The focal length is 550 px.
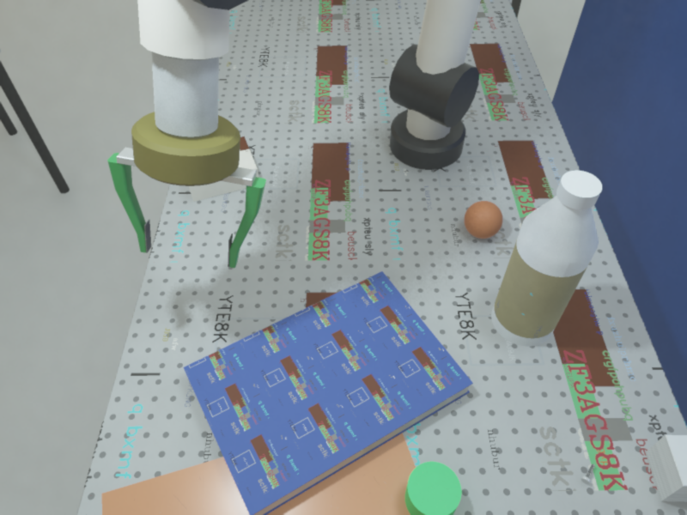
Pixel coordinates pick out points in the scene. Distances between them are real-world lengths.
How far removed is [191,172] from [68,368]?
107.2 centimetres

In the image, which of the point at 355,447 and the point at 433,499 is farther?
the point at 355,447

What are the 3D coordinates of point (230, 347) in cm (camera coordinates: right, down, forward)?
(-10.8, 8.6, 52.6)

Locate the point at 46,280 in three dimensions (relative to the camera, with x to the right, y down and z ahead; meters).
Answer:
(-0.767, 0.059, 1.427)

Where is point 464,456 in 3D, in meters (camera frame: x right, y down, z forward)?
(0.104, 0.172, 0.477)

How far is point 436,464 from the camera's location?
1.457 feet

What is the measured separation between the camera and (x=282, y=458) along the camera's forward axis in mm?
458

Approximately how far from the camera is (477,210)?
609 millimetres

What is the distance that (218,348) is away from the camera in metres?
0.547

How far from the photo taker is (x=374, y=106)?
2.628 ft

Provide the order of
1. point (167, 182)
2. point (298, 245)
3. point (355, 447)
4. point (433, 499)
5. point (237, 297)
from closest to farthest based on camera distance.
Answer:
point (167, 182) → point (433, 499) → point (355, 447) → point (237, 297) → point (298, 245)

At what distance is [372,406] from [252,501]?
126 mm

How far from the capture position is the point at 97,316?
1.354 m

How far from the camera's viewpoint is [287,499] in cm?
45.4

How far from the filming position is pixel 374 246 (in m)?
0.630

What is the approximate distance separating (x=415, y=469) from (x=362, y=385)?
0.088 m

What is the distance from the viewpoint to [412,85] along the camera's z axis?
64.4 cm

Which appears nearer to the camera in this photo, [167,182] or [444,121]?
[167,182]

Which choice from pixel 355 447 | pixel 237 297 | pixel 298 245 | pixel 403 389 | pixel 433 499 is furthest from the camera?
pixel 298 245

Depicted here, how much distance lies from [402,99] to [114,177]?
37.0cm

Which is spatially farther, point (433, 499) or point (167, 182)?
point (433, 499)

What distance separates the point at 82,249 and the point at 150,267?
1006 millimetres

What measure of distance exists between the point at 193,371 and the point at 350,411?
0.150 meters
